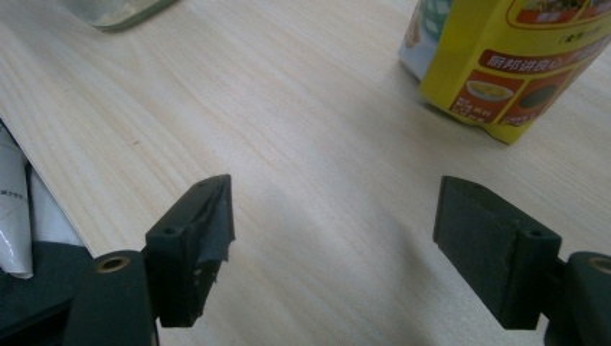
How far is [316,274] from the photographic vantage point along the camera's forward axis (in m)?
0.110

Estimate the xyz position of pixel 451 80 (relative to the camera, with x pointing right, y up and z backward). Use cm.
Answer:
(5.4, 3.4, -11.4)

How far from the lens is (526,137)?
13.6 centimetres

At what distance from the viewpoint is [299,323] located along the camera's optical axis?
10.3 centimetres

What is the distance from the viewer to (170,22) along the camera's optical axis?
0.579 ft

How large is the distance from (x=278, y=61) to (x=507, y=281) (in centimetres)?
13.7

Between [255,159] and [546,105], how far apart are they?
11.5cm

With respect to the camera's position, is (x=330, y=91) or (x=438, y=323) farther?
(x=330, y=91)

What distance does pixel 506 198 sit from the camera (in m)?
0.123

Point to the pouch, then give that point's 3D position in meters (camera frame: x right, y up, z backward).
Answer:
(505, 58), at (0.063, 0.036, -0.097)

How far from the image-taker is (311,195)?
125 mm

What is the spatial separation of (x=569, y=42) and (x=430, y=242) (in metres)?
0.075

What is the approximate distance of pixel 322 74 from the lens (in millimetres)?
156

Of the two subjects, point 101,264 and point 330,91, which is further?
point 330,91

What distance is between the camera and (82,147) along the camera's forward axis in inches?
5.49

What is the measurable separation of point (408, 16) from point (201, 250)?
0.555 ft

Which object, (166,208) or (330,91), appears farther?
(330,91)

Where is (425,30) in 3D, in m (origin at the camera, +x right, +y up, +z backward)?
(0.043, 0.051, -0.111)
